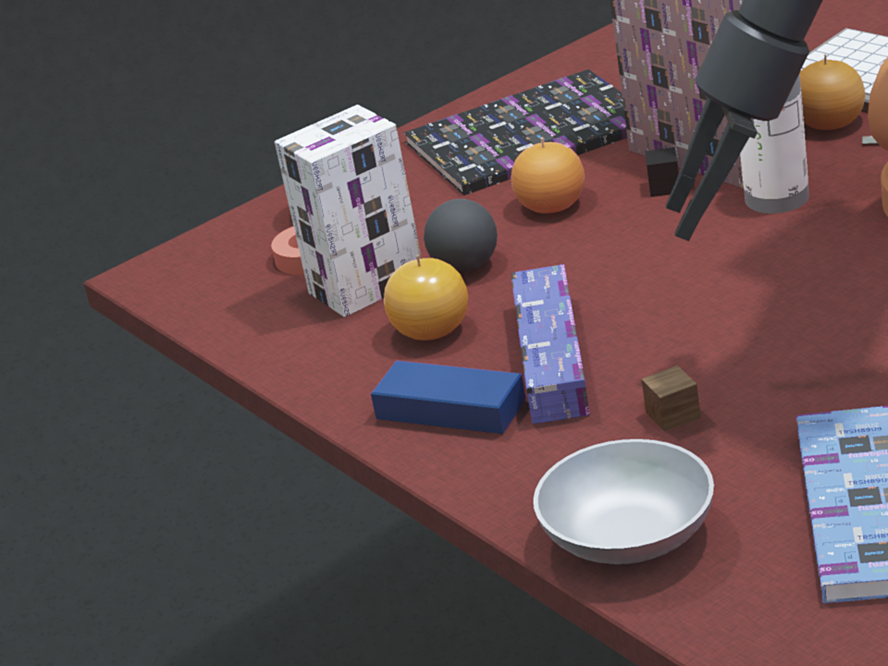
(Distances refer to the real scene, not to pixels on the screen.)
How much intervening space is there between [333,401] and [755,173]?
441 mm

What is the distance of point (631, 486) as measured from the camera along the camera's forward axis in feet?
5.083

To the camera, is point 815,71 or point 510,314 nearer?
point 510,314

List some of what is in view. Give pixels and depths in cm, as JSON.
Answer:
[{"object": "box", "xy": [549, 345], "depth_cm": 168.4}, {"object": "bowl", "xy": [624, 500], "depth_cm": 154.4}]

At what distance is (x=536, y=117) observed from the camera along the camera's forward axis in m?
2.095

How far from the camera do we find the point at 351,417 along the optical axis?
1705 mm

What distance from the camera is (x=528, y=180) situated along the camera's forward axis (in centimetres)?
191.0

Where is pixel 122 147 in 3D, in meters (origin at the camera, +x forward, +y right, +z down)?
(3.831, -0.591, -0.341)

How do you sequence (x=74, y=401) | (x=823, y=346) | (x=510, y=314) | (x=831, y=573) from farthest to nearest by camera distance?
(x=74, y=401)
(x=510, y=314)
(x=823, y=346)
(x=831, y=573)

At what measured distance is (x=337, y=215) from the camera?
179.8cm

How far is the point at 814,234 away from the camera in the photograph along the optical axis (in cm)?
183.5

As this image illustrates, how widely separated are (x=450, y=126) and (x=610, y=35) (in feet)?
0.849

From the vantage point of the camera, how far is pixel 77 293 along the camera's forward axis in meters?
3.384

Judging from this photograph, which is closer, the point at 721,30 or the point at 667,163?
the point at 721,30

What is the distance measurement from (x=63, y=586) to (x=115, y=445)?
0.318 metres

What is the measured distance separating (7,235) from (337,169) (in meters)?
1.938

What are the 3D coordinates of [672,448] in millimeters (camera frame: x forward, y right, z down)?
(1534, 169, 85)

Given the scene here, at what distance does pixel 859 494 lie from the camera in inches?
58.51
